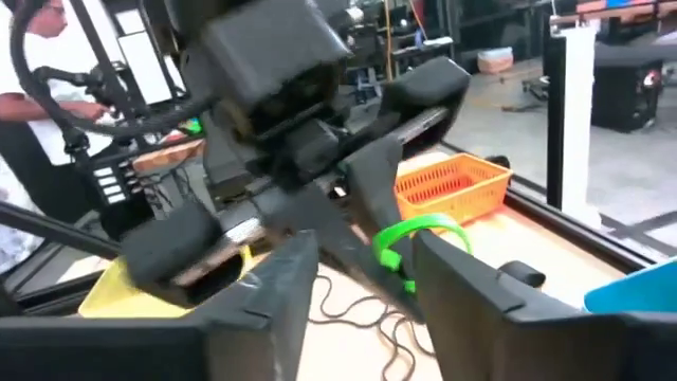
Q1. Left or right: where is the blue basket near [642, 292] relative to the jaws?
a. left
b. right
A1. b

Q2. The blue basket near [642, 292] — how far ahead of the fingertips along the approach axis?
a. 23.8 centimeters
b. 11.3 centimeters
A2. b

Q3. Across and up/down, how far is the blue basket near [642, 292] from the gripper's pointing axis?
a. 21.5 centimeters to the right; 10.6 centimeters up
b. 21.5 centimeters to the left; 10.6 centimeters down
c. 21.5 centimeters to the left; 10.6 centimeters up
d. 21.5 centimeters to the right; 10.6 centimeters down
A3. d

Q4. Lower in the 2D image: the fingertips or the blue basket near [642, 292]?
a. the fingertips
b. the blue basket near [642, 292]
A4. b

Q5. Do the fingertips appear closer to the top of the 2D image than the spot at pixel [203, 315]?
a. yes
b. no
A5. a

